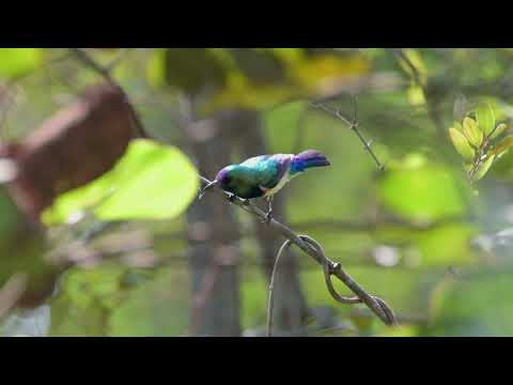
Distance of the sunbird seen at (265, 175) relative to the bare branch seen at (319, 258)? 7.2 centimetres
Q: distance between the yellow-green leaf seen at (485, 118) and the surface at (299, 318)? 33.1 centimetres
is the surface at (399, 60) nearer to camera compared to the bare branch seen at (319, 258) No
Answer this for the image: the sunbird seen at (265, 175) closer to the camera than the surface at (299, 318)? Yes
